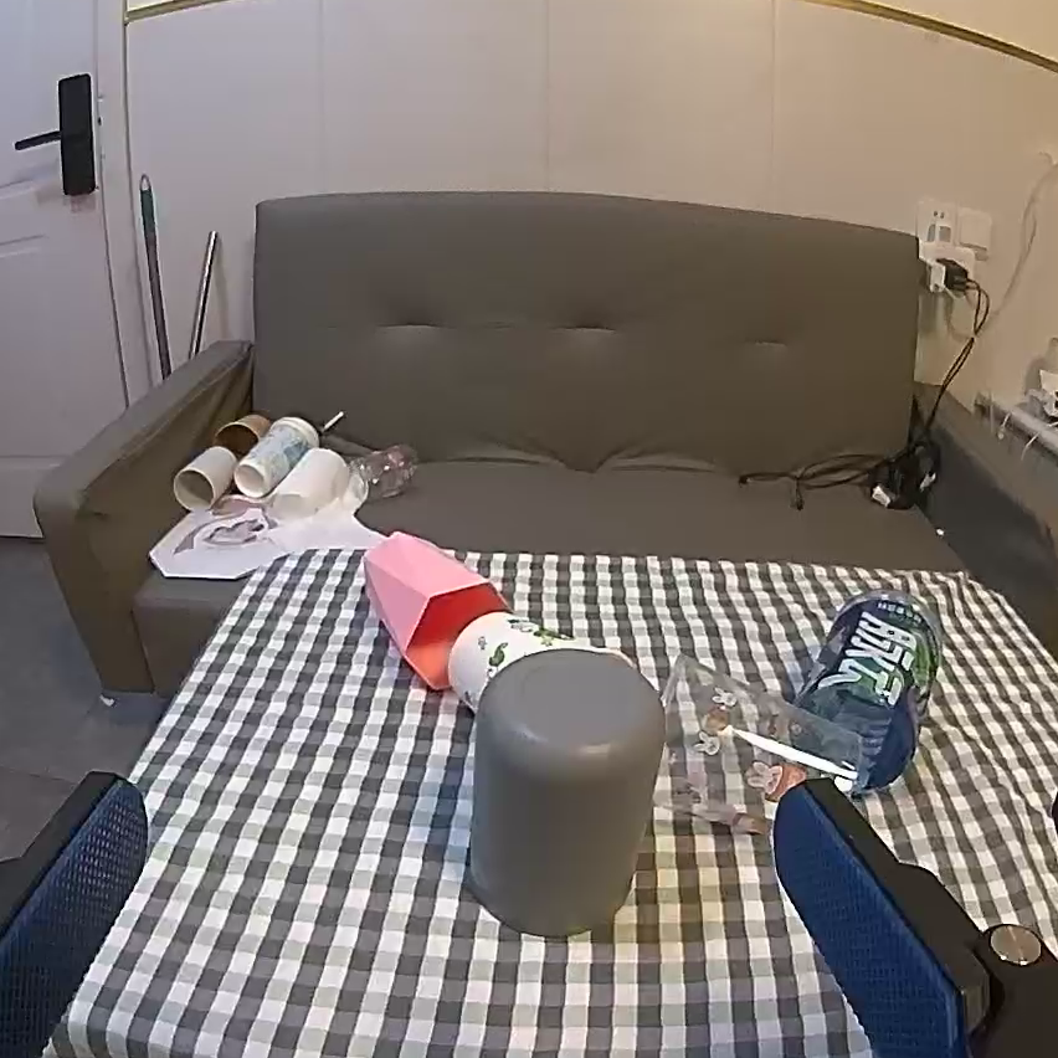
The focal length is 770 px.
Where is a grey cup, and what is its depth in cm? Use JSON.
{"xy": [563, 790], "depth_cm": 23.9}
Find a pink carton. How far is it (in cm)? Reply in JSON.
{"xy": [426, 604], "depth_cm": 39.5}
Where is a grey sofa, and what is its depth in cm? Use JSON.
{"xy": [587, 411], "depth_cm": 120.2}
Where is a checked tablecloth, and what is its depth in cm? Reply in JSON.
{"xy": [302, 809], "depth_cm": 33.9}
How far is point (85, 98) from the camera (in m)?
1.143
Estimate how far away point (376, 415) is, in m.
1.247
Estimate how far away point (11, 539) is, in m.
1.676
